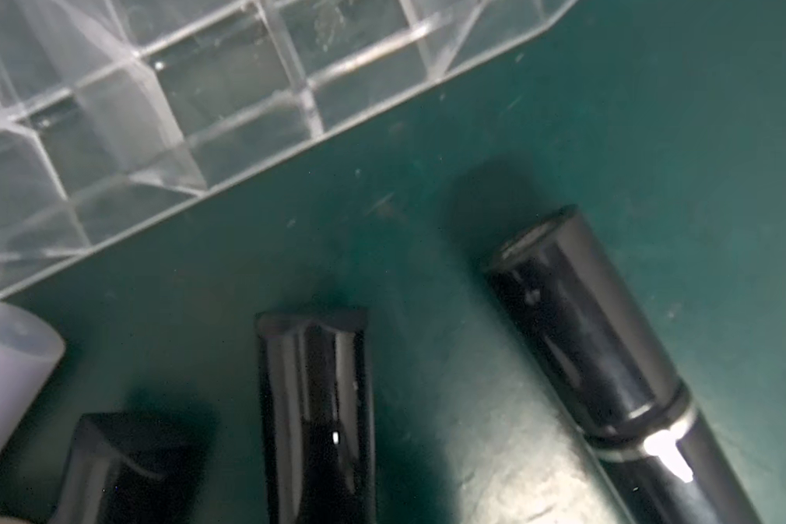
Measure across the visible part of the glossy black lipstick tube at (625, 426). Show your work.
Physical span ≈ 1.9 cm
Edges: (591, 447), (688, 389)
Span in pixels = √((688 - 591)² + (447 - 389)²) = 113 px
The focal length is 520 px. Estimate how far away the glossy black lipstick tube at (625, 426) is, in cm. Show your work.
Distance from the camera = focal length × physical span / span in pixels = 520 × 1.9 / 113 = 8.7 cm
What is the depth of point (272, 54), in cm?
9.6
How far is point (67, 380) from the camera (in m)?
0.104
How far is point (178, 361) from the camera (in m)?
0.104
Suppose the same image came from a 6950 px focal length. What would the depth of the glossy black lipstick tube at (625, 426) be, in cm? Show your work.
Distance from the camera = focal length × physical span / span in pixels = 6950 × 1.9 / 113 = 116.9 cm
